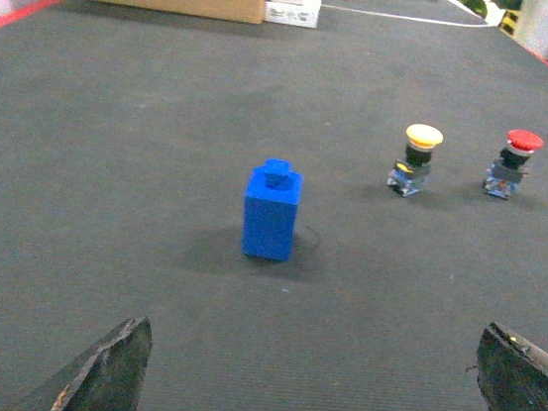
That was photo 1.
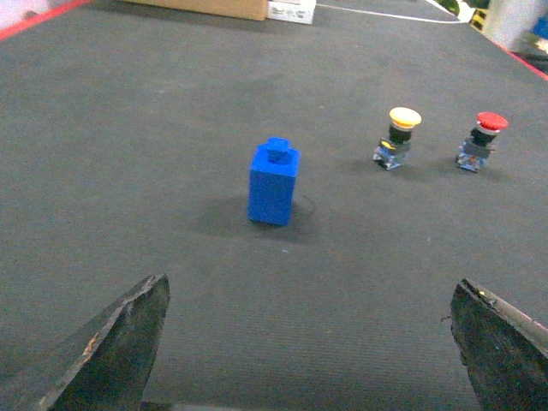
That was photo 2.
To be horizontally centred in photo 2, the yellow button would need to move left.
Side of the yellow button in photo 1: right.
